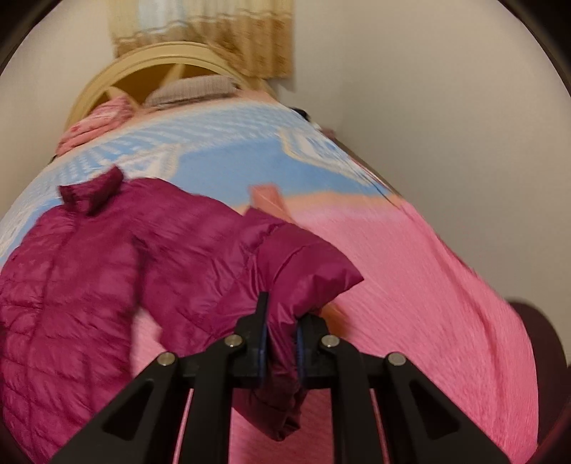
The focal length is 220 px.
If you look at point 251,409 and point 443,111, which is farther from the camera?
point 443,111

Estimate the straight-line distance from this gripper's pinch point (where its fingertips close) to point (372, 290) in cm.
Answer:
12.7

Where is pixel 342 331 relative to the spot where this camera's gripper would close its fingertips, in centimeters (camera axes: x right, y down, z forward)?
(5.6, 4.3, 5.2)

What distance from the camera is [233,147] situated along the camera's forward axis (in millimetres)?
475

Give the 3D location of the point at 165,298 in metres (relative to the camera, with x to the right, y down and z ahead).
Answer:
(-0.103, 0.050, 0.174)

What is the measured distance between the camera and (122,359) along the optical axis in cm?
13.8

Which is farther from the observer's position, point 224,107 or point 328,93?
point 328,93

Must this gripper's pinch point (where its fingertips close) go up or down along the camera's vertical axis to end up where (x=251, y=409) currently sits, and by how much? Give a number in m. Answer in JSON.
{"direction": "down", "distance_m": 0.048}

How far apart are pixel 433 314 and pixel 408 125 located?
120.1 centimetres

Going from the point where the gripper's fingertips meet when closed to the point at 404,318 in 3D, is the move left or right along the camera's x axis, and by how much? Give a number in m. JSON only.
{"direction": "right", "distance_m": 0.126}

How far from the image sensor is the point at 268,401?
0.082 meters

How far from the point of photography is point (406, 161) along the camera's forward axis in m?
1.060

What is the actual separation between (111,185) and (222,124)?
1.475ft

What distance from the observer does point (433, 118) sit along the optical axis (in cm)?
75.7

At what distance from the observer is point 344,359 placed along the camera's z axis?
6.4cm

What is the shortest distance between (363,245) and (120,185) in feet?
1.393

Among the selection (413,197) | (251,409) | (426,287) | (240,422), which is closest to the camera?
(251,409)

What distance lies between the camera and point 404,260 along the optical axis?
0.791 ft

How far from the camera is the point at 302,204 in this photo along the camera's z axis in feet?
1.033

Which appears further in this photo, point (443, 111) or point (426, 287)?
point (443, 111)

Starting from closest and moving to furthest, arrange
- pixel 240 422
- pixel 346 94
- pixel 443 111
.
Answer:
pixel 240 422, pixel 443 111, pixel 346 94

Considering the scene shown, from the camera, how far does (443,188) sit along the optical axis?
84.8 centimetres

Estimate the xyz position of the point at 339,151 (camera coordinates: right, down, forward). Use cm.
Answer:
(14.4, -22.0, 48.1)

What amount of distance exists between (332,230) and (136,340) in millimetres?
257

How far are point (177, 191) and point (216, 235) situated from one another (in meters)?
0.150

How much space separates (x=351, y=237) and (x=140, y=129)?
971 millimetres

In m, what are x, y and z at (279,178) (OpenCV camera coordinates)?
(0.000, -0.113, 0.368)
